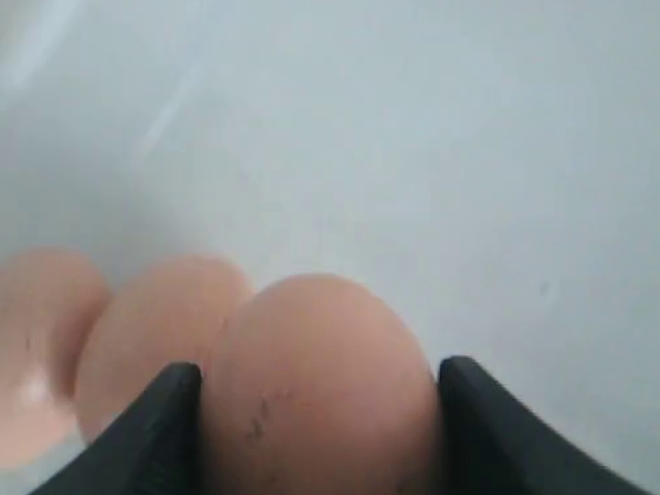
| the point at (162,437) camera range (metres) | 0.092 |
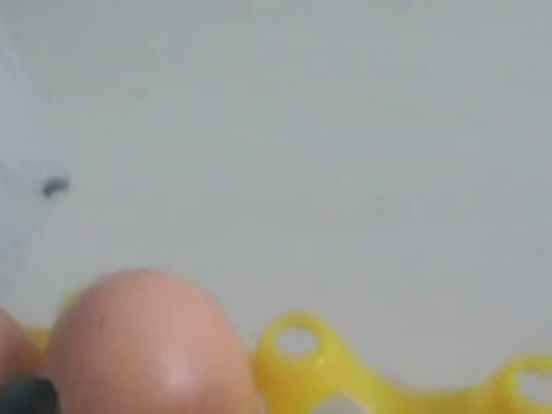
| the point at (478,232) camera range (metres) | 0.253 |
